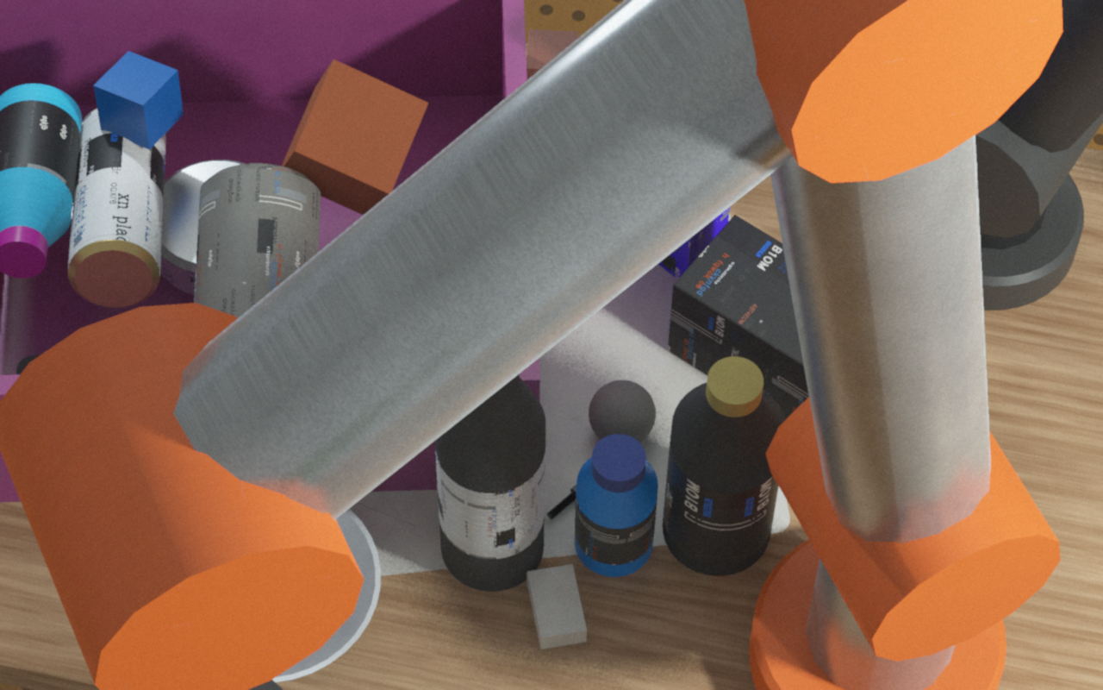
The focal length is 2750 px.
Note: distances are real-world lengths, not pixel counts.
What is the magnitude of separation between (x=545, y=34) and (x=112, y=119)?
29.0 centimetres

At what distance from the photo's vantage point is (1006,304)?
167.6 cm

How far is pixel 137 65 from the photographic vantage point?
164.3 centimetres

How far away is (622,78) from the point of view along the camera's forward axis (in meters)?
0.97

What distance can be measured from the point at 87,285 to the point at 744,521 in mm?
406

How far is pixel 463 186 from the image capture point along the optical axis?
0.99m

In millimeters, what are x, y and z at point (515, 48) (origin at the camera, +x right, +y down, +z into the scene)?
(-21, -176, 1637)

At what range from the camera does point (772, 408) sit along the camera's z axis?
1495 mm

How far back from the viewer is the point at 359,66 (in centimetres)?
173.5

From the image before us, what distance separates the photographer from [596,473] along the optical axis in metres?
1.51

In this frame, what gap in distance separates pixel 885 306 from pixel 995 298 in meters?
0.55

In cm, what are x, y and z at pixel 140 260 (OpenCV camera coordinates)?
(-23.8, -4.9, 158.9)

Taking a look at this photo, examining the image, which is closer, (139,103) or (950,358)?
(950,358)

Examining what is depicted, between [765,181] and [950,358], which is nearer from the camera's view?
[950,358]

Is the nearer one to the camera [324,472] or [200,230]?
[324,472]

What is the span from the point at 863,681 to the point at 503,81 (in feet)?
1.49

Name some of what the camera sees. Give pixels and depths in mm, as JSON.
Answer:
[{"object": "cube", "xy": [139, 99], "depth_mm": 1622}, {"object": "bottle", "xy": [35, 174], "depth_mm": 1600}]

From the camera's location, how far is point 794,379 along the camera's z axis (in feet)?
5.23
